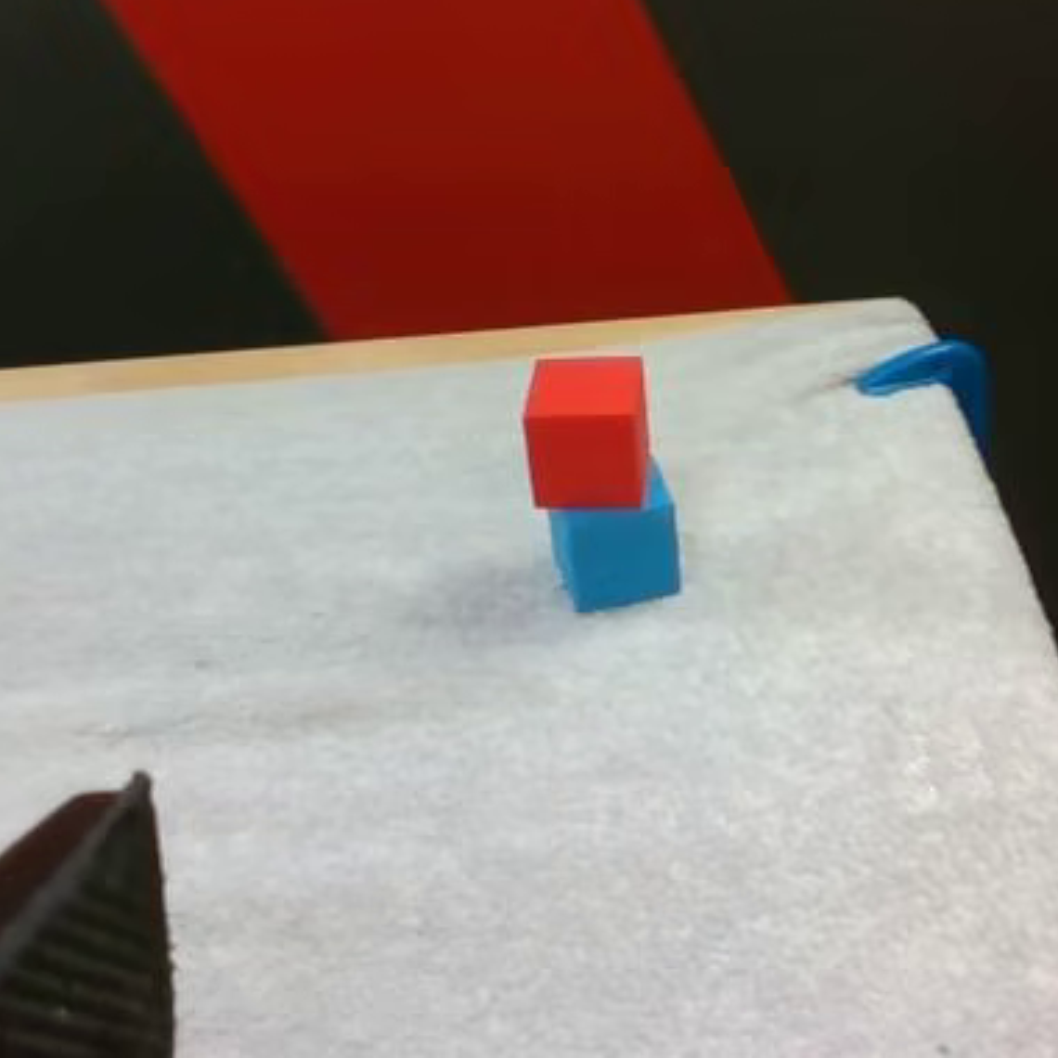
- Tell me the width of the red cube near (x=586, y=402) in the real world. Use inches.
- Approximately 1.6 inches.
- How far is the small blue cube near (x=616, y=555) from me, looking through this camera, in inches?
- Approximately 23.7 inches.
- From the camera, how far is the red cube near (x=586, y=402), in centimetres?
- Approximately 58.0 centimetres.
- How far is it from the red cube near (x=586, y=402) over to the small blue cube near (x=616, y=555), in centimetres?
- Approximately 6.0 centimetres.
